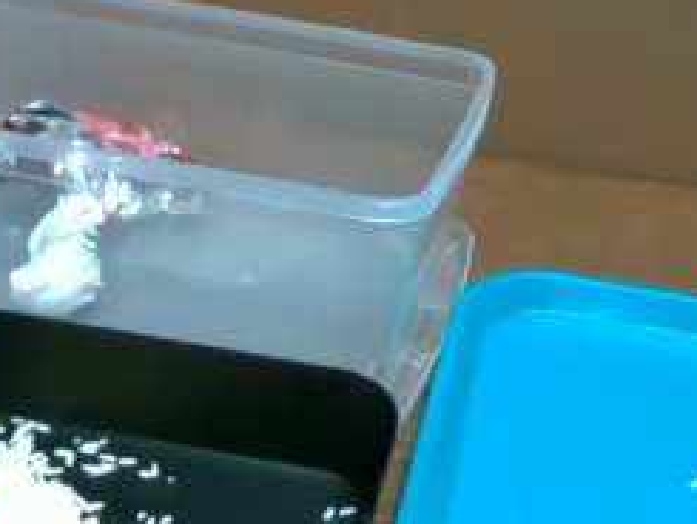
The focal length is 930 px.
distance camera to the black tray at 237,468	34.4 centimetres.
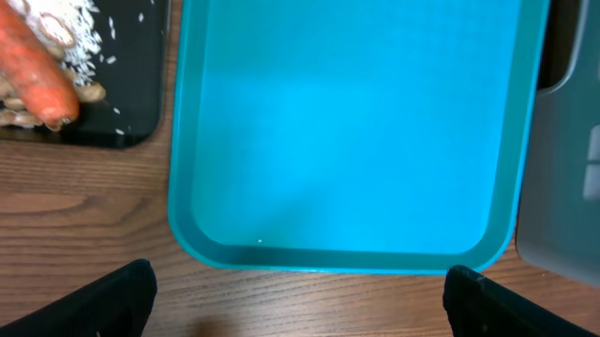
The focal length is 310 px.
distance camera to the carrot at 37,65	17.9 centimetres.
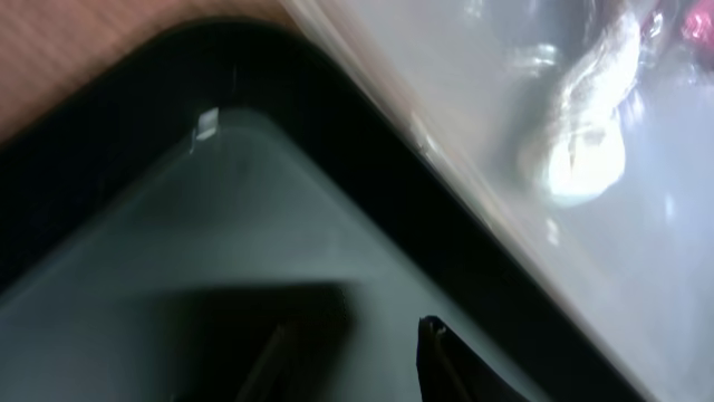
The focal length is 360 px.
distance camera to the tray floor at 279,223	11.3 centimetres.
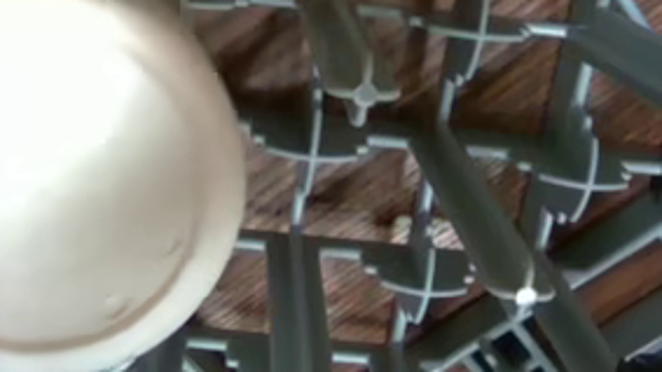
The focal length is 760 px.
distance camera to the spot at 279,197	23.5 centimetres.
